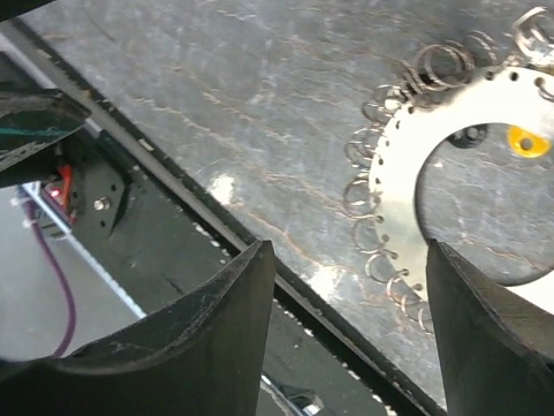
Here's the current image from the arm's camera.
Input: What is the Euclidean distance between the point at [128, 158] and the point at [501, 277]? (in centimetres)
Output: roughly 30.1 cm
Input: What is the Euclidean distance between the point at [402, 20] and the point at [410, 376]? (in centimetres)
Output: roughly 21.1 cm
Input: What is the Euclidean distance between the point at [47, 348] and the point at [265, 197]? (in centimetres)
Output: roughly 38.0 cm
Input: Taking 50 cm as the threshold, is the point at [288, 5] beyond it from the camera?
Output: no
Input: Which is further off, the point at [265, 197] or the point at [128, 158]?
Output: the point at [128, 158]
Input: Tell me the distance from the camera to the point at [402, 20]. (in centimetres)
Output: roughly 24.8 cm
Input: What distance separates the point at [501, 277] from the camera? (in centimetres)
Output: roughly 25.0 cm
